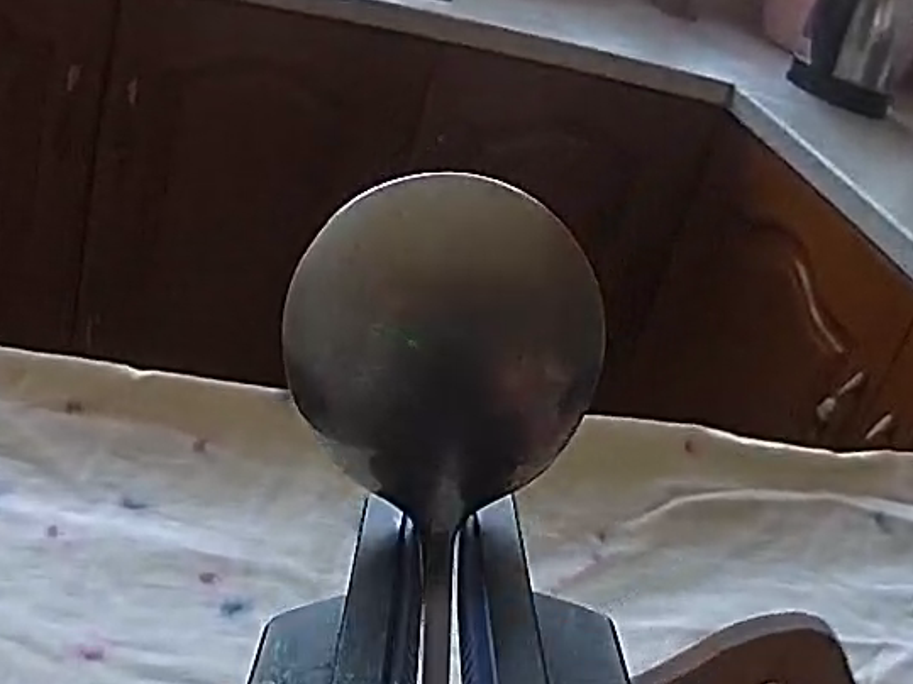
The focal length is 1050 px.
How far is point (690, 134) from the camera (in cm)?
123.9
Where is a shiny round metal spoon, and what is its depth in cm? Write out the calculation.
Pixel: (442, 324)
Opposite edges: (315, 429), (577, 246)
Size in pixels = √((577 - 315)² + (429 - 246)²) = 320 px
True size ≈ 3.5 cm
Depth = focal length × true size / size in pixels = 1050 × 3.5 / 320 = 11.5 cm
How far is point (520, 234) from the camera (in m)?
0.112
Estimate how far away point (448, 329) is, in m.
0.109
